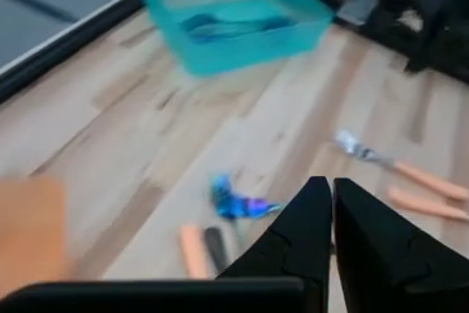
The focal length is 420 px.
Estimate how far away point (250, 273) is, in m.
0.061
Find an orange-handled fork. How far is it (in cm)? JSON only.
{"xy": [347, 142], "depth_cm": 59.6}
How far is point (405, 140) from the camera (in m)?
0.634
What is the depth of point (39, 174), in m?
0.442
